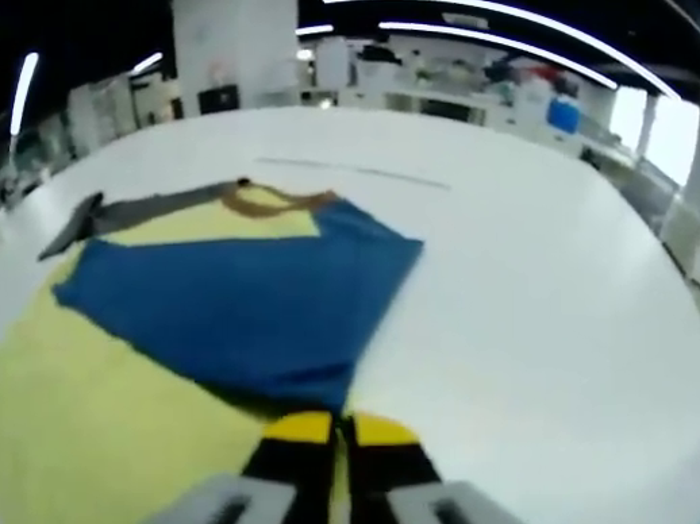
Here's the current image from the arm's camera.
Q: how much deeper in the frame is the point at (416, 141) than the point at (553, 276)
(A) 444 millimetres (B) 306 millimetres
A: (B) 306 millimetres
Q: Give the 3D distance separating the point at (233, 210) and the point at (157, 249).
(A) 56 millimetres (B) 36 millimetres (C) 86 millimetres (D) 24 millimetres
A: (C) 86 millimetres
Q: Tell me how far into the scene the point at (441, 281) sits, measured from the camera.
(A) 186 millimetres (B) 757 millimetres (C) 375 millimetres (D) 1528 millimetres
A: (A) 186 millimetres
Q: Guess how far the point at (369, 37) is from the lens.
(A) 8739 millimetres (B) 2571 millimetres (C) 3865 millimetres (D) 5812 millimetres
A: (C) 3865 millimetres
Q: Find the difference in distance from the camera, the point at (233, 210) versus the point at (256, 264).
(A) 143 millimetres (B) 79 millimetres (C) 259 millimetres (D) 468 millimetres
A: (B) 79 millimetres
